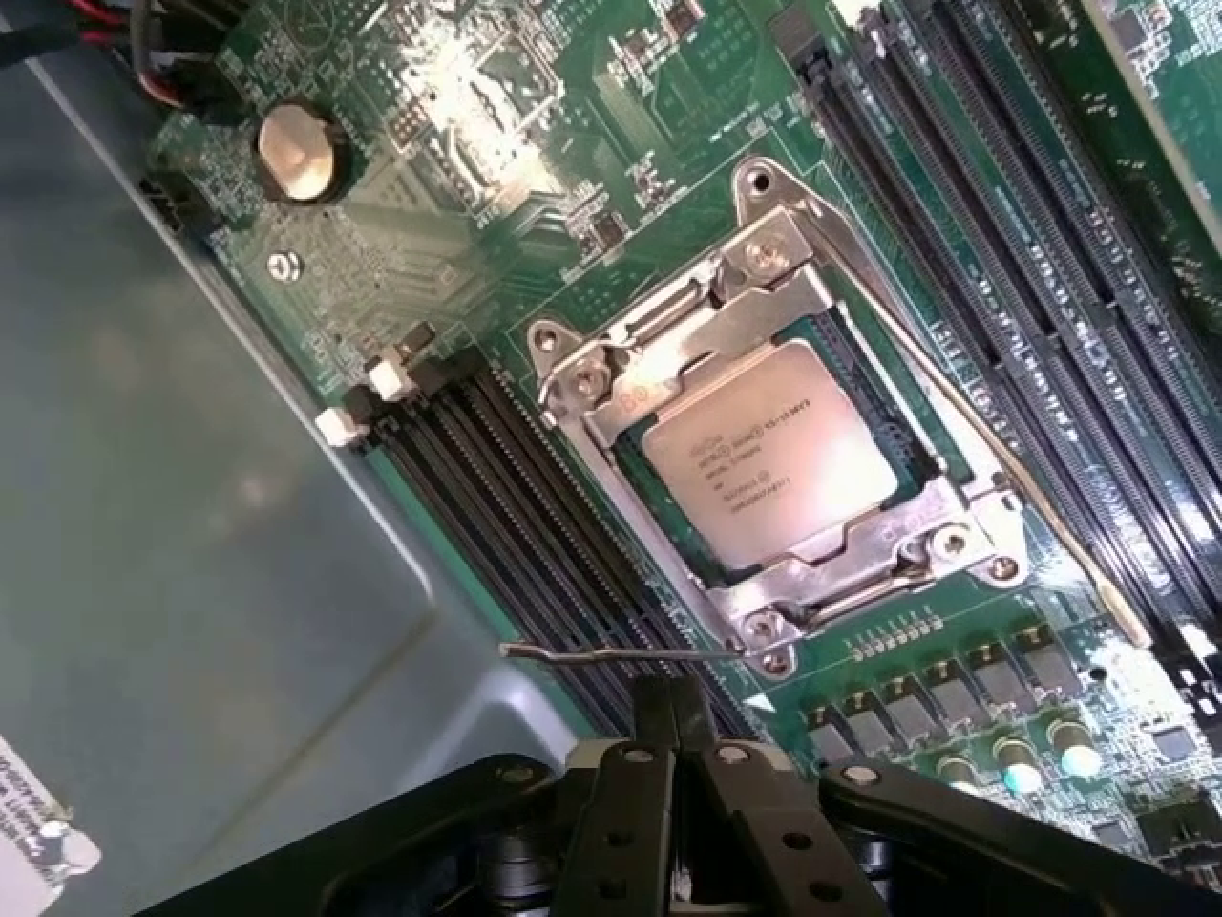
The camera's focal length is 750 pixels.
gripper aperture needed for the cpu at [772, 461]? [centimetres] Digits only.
4.3
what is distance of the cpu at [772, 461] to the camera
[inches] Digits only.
6.2
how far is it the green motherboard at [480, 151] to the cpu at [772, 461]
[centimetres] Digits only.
9.0
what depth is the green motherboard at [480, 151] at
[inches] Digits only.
6.3
